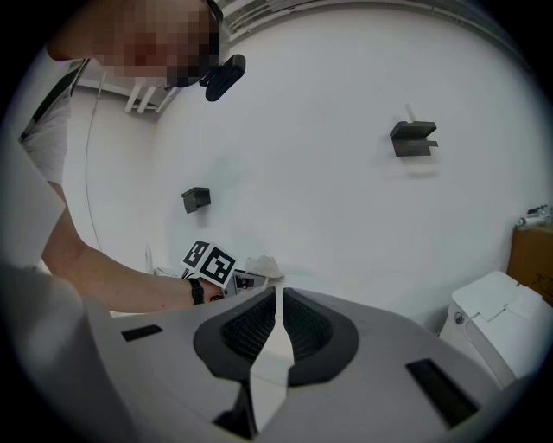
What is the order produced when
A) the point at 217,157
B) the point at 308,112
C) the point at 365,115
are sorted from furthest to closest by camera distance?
the point at 217,157
the point at 308,112
the point at 365,115

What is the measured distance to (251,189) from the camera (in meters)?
0.664

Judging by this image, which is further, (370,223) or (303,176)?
(303,176)

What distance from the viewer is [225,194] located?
743 mm

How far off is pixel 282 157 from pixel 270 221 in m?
0.316

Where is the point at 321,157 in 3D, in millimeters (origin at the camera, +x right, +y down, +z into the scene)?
(184, -276, 509)

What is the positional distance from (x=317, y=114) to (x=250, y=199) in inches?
21.05

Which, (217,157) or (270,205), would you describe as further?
(217,157)

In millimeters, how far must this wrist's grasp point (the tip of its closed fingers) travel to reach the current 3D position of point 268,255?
574

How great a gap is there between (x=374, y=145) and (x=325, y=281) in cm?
63.0

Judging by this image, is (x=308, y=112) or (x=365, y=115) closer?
(x=365, y=115)

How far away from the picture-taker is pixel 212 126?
74.4 centimetres

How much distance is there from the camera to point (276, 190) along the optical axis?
608 mm

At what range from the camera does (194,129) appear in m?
0.830

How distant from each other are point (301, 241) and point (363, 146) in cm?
49.0

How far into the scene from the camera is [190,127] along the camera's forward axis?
2.802ft

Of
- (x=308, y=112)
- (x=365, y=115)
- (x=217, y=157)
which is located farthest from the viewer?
(x=217, y=157)

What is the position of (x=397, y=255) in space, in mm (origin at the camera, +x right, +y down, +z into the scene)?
(488, 138, 418)

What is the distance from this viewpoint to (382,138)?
394 millimetres

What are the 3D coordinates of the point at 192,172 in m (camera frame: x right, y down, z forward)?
(-0.676, -0.387, 0.868)

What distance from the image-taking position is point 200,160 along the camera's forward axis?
0.815 metres

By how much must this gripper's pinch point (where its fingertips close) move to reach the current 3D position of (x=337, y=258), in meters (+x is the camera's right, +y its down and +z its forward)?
(0.261, 0.103, 0.419)

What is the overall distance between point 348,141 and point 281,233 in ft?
1.671

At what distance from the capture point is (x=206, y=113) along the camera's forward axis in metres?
0.767

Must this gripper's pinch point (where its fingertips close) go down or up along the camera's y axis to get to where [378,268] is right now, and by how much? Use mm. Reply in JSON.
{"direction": "down", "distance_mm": 143}

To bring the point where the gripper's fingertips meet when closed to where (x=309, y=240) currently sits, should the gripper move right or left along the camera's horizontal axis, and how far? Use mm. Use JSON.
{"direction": "right", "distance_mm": 145}

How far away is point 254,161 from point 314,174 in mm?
322
